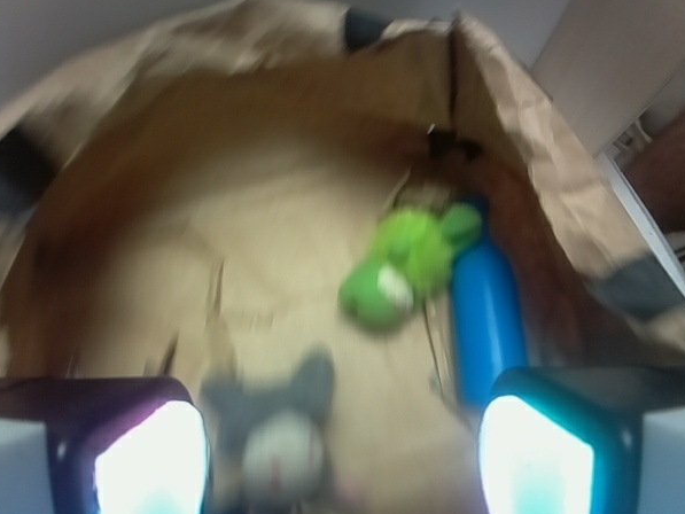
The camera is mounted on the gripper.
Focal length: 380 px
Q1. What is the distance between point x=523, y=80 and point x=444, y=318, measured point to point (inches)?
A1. Straight line: 4.7 inches.

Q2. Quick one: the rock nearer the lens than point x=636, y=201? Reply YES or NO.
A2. I can't tell, because I don't see any rock.

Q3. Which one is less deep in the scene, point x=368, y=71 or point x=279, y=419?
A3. That's point x=279, y=419.

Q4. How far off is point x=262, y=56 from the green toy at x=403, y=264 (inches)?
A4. Around 4.6 inches, point to point.

